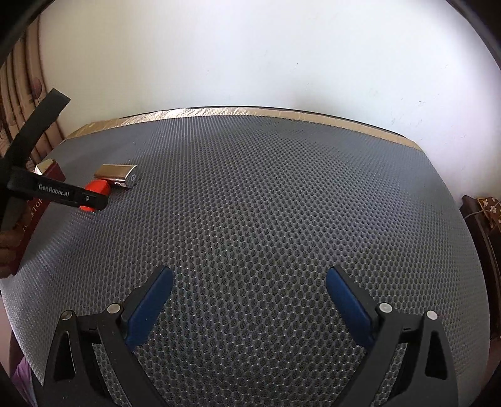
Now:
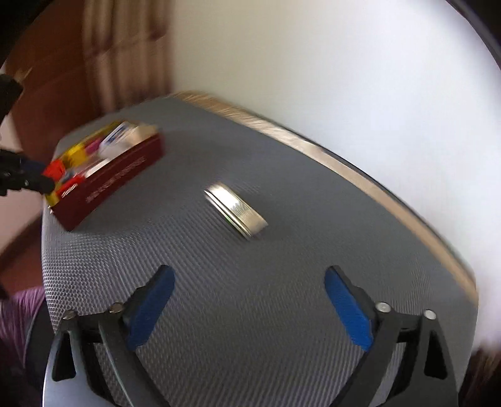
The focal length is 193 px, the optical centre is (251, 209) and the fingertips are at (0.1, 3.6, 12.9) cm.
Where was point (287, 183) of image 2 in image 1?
[163, 141]
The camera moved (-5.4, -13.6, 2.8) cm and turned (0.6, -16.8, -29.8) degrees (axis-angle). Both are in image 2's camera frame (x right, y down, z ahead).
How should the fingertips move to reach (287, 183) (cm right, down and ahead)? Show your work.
In image 1: (163, 141)
Lens distortion: too large to triangulate
Depth by eye ~ 36.2 cm
Right of the camera ~ 6.8 cm
Down from the camera ~ -5.1 cm
From the fingertips = (right, down, depth) - fingertips = (6.8, -5.1, 36.2) - (0.1, 3.6, 12.9) = (6.7, -8.7, 23.3) cm
Would closing now pinch that exact spot? no
